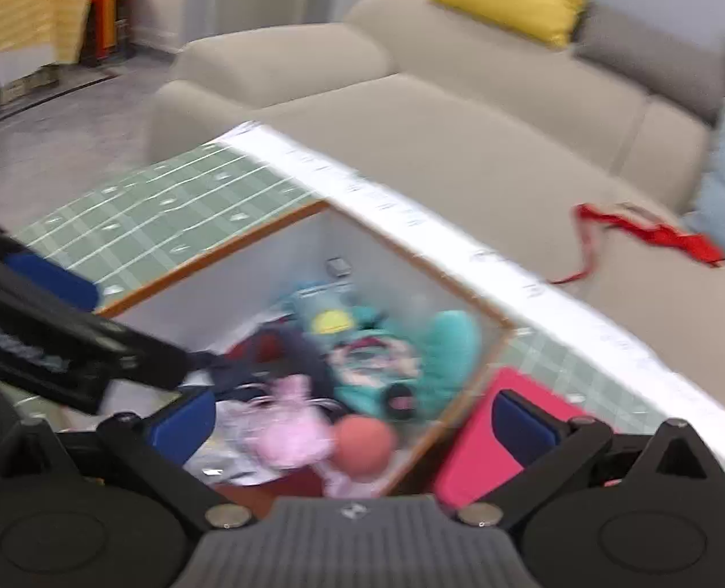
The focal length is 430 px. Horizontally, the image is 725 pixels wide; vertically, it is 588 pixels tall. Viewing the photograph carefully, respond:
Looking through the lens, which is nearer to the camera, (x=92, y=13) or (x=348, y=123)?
(x=348, y=123)

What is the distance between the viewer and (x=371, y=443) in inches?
11.62

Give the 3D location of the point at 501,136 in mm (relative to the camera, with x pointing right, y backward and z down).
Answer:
(313, -888, -353)

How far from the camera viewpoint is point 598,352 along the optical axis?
1.580 feet

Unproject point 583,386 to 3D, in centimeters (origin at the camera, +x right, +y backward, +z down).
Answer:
(25.4, -44.1, 10.6)

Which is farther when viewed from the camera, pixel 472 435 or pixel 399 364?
pixel 399 364

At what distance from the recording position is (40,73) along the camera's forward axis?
70.09 inches

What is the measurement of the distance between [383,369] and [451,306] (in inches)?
3.11

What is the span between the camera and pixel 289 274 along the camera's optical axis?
1.249 feet

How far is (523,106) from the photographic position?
1047 millimetres

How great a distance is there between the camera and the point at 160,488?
0.061 metres

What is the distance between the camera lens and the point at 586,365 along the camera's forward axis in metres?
0.462

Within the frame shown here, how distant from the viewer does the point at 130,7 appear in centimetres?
215.5

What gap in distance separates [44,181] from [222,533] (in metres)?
1.752

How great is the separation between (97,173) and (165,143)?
1.954ft

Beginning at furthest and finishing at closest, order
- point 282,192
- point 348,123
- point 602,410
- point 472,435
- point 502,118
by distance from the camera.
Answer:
point 502,118 > point 348,123 > point 282,192 > point 602,410 > point 472,435

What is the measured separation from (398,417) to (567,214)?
0.567m

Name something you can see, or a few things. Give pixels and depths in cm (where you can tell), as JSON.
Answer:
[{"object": "salmon ball", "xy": [362, 441], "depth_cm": 29.5}, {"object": "beige sofa", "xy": [448, 134], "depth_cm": 83.9}, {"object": "pink plush", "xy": [287, 432], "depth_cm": 29.2}, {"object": "red box", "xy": [482, 444], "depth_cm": 25.2}, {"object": "teal plush", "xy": [448, 346]}, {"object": "green checked tablecloth", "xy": [179, 203], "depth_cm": 53.3}]
